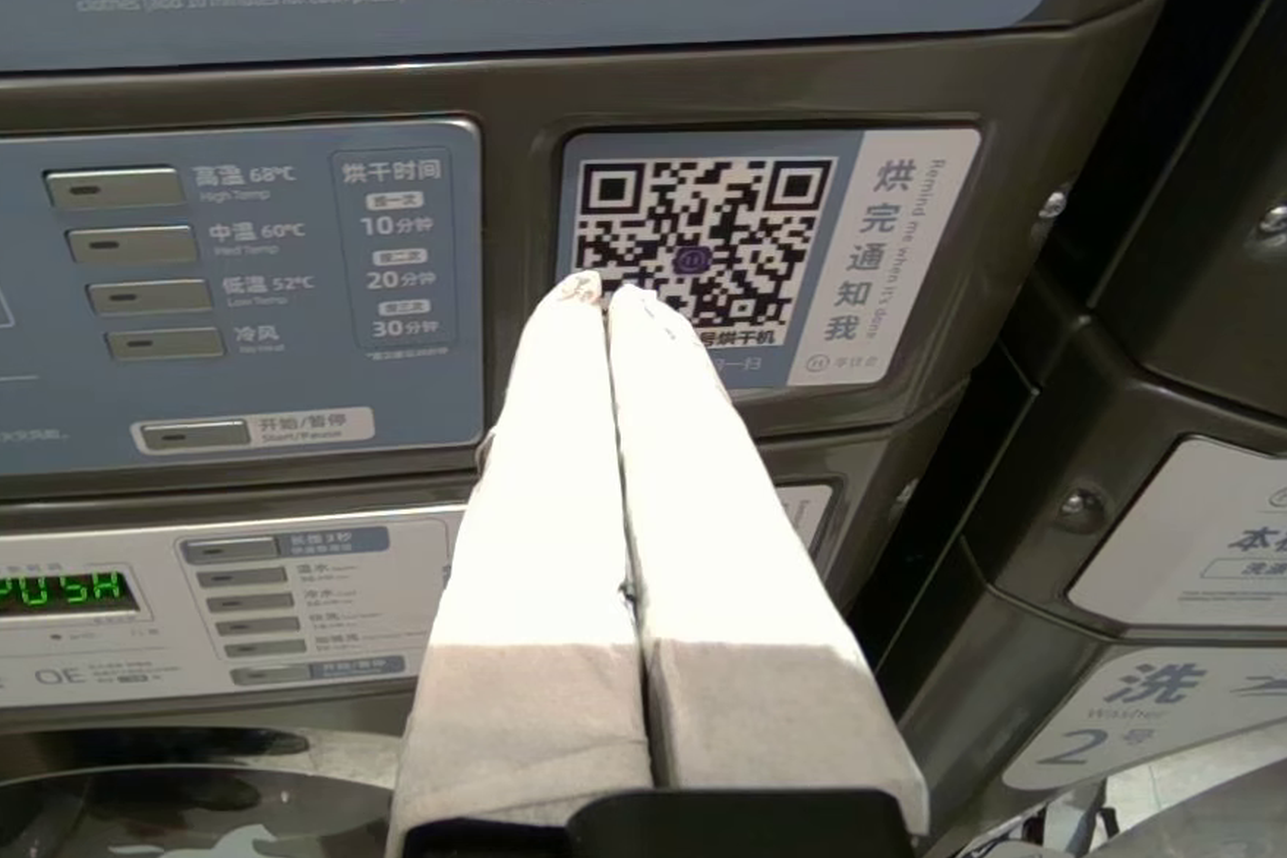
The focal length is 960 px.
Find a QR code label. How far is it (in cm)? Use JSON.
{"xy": [697, 229], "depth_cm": 23.3}
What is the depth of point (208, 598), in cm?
31.2
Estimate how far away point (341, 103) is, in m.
0.194
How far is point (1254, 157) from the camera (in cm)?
26.7
